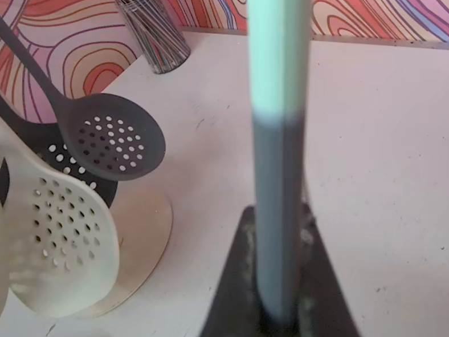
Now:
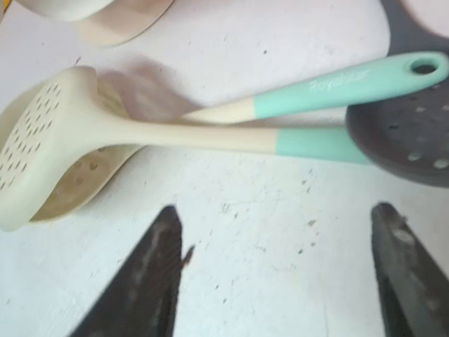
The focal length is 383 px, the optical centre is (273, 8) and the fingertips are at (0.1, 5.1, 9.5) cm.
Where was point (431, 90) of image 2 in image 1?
out of view
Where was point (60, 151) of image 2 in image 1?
out of view
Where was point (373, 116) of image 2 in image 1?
out of view
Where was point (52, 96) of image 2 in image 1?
out of view
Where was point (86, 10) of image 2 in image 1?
[71, 309]
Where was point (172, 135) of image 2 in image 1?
out of view
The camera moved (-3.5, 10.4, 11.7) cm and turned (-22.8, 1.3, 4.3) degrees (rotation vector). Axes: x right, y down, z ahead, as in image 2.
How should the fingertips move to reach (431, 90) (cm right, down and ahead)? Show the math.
In image 1: out of view, so can't triangulate
Depth ≈ 20.4 cm
Right of the camera ≈ 8.4 cm
Down from the camera ≈ 4.1 cm
From the fingertips = (right, down, depth) − fingertips = (8.4, 4.1, 20.4) − (0.1, 5.1, 9.5) = (8.3, -1.0, 10.9) cm
If I closed now, would that point be between the fingertips? no
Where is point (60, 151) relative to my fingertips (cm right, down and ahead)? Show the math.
In image 1: out of view, so can't triangulate
Depth ≈ 22.7 cm
Right of the camera ≈ -12.6 cm
Down from the camera ≈ 7.9 cm
From the fingertips = (right, down, depth) − fingertips = (-12.6, 7.9, 22.7) − (0.1, 5.1, 9.5) = (-12.7, 2.8, 13.2) cm
If I closed now, would that point be between the fingertips? no
